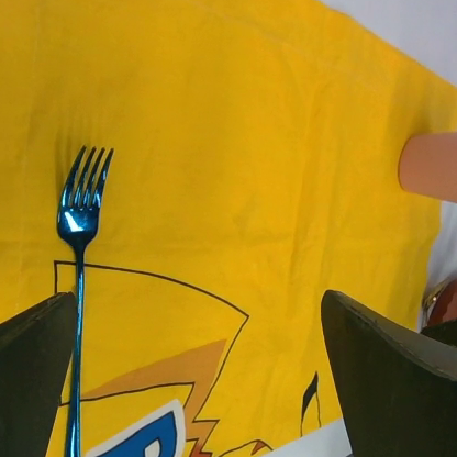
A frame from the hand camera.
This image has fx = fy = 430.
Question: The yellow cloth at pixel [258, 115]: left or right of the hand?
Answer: right

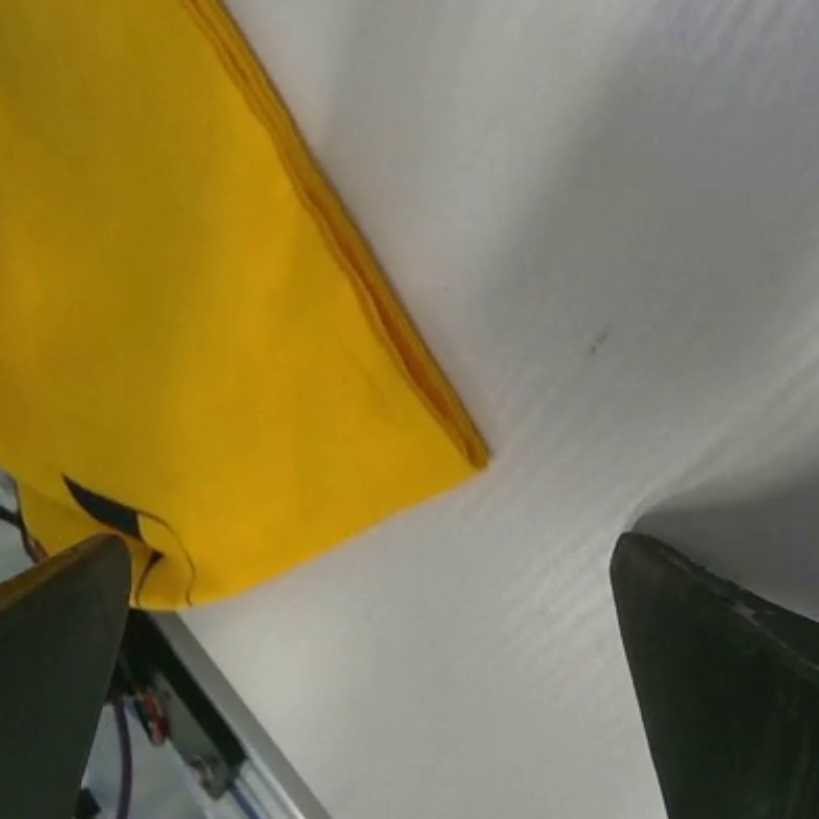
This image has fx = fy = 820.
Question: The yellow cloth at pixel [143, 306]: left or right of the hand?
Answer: left

